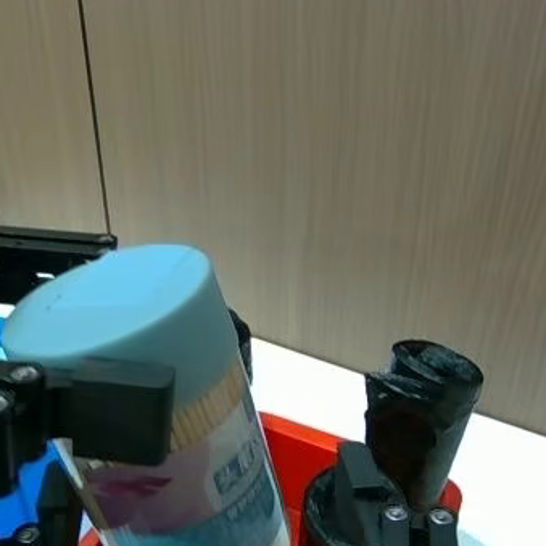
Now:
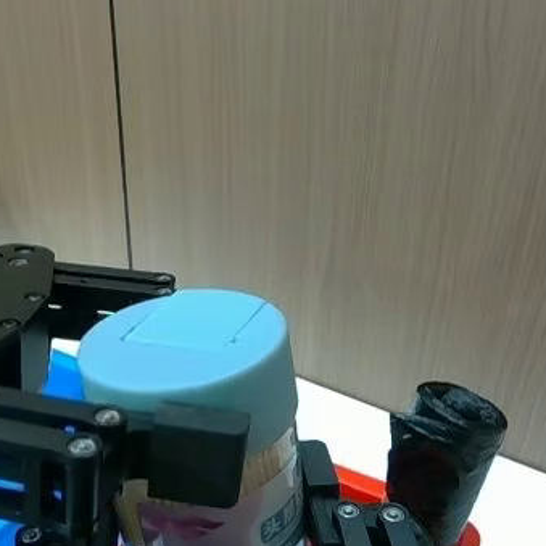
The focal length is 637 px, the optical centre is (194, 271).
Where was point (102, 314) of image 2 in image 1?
[41, 278]
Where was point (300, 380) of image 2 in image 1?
[281, 349]
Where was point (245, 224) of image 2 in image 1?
[222, 194]
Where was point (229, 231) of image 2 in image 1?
[206, 202]
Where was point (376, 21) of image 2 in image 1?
out of view
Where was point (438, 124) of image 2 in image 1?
[411, 81]
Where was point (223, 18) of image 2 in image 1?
out of view
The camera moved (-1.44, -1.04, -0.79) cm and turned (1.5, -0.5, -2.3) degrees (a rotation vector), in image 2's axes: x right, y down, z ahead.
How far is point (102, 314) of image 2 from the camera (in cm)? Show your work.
Match in image 1: (41, 278)
Lens distortion: small
Corrected for the turn = (41, 278) rotated by (-1.5, 0.5, 2.3) degrees = (46, 289)
Parallax in x = 46 - 102 = -56 px
Pixels from centre = 46 - 194 = -148 px
Depth = (focal length * move right - pixels from centre * move ahead) / parallax = (637 * (-1.44) - (-148) * (-0.79)) / (-56) = (-917.28 - 116.92) / (-56) = -1034.2 / (-56) = 18.5 cm
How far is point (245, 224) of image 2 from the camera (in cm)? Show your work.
Match in image 1: (222, 194)
Lens distortion: small
Corrected for the turn = (222, 194) rotated by (-1.5, 0.5, 2.3) degrees = (230, 212)
Parallax in x = 230 - 245 = -15 px
Pixels from centre = 230 - 194 = 36 px
Depth = (focal length * move right - pixels from centre * move ahead) / parallax = (637 * (-1.44) - 36 * (-0.79)) / (-15) = (-917.28 - (-28.44)) / (-15) = -888.84 / (-15) = 59.3 cm
